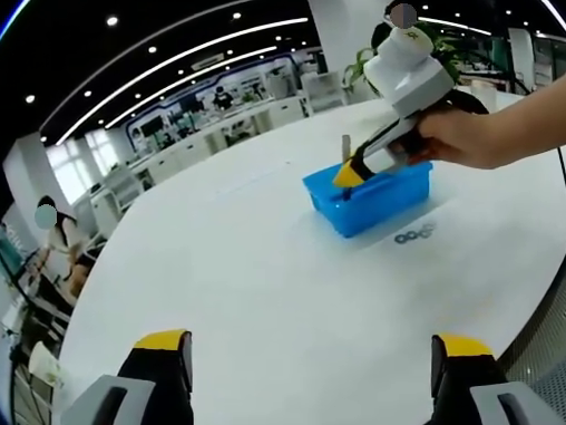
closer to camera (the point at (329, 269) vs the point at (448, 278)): point at (448, 278)
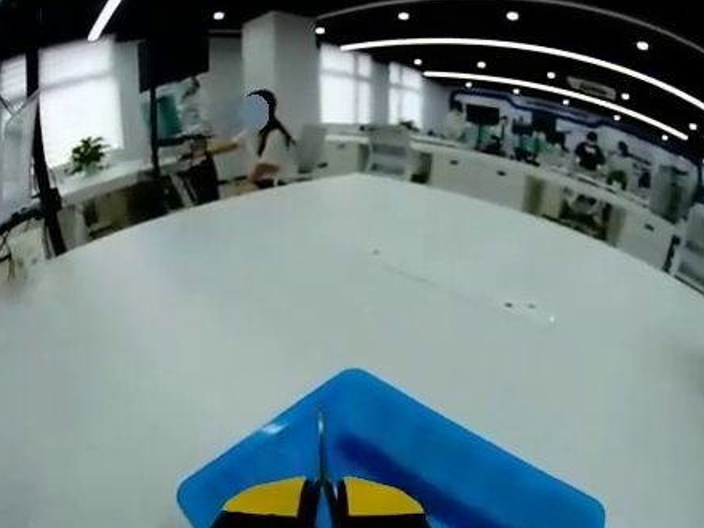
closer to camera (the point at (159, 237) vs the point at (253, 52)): point at (159, 237)
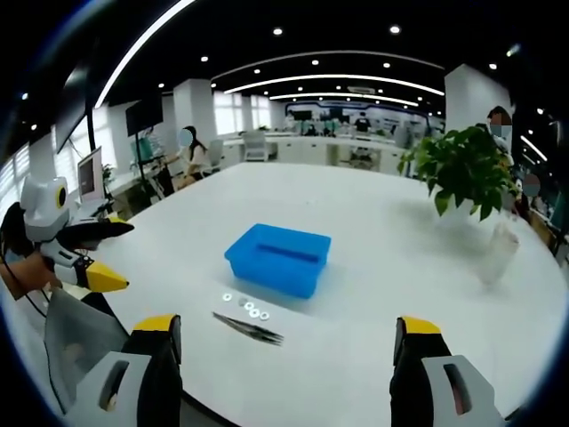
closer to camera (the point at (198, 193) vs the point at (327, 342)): point at (327, 342)
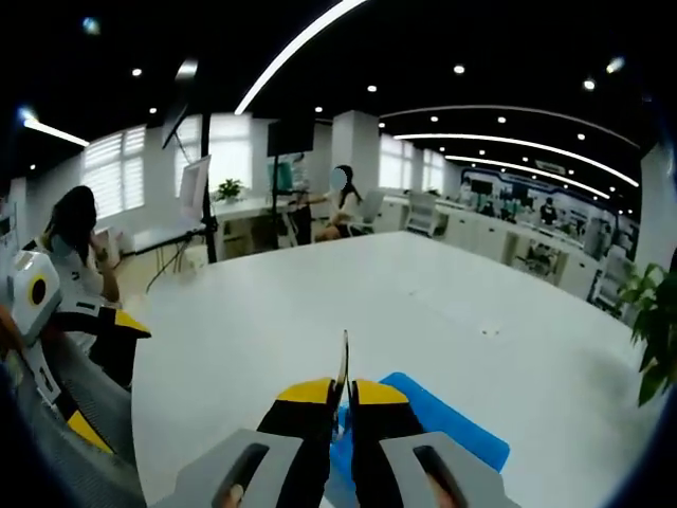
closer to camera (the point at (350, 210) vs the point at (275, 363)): point at (275, 363)
